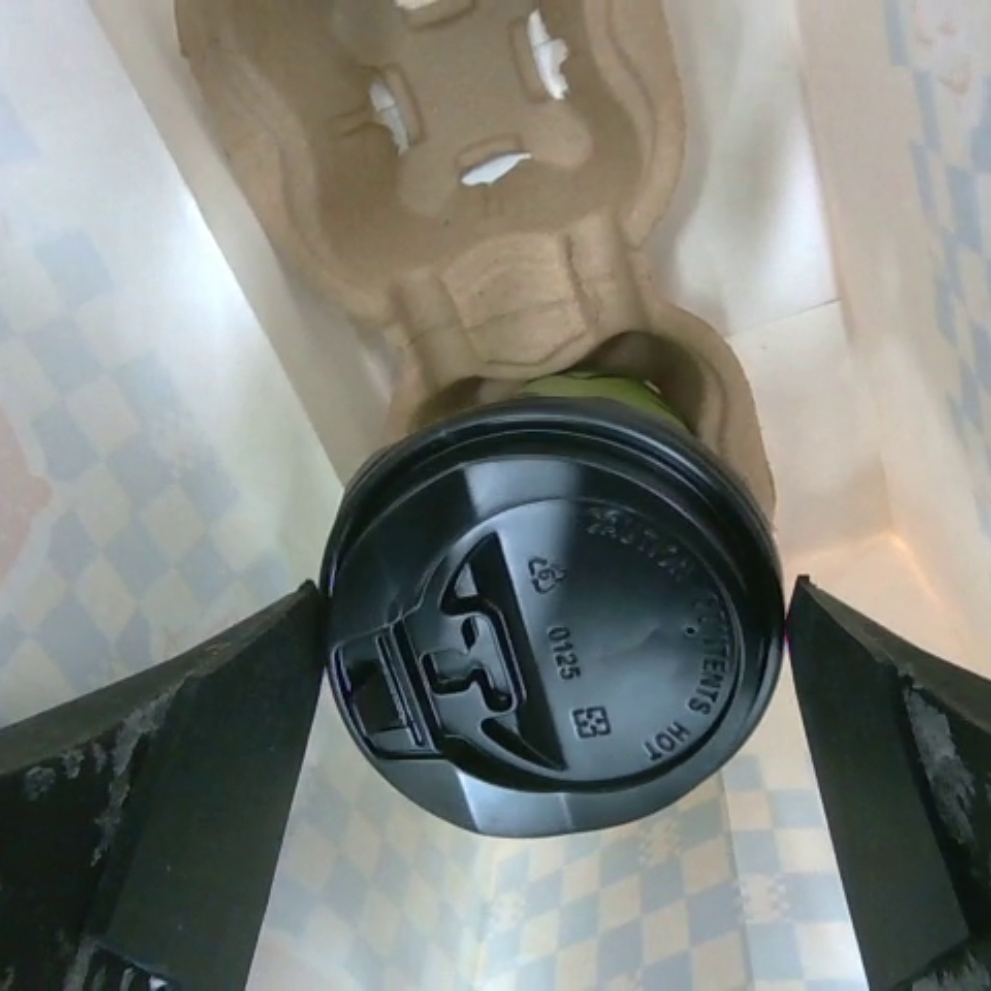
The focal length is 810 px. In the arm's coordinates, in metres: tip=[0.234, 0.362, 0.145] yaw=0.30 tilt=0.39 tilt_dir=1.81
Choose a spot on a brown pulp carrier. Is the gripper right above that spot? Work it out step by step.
Brown pulp carrier: pixel (486, 186)
Going straight down, the gripper lands at: (560, 606)
Error right in the picture: about -0.018 m
Error up in the picture: about 0.061 m
Picture right, in the arm's axes = (cos(yaw), sin(yaw)) = (cos(0.30), sin(0.30)) = (0.955, 0.296)
Picture up, in the arm's axes = (-sin(yaw), cos(yaw)) = (-0.296, 0.955)
Move = error right * picture right + error up * picture up = -0.018 * (0.955, 0.296) + 0.061 * (-0.296, 0.955) = (-0.035, 0.053) m
Target = tip + move = (0.234, 0.362) + (-0.035, 0.053) = (0.199, 0.415) m
Distance to move = sqrt((-0.035)^2 + 0.053^2) = 0.064 m
Lined up (within 0.02 m)? 0.064 >= 0.02, so no
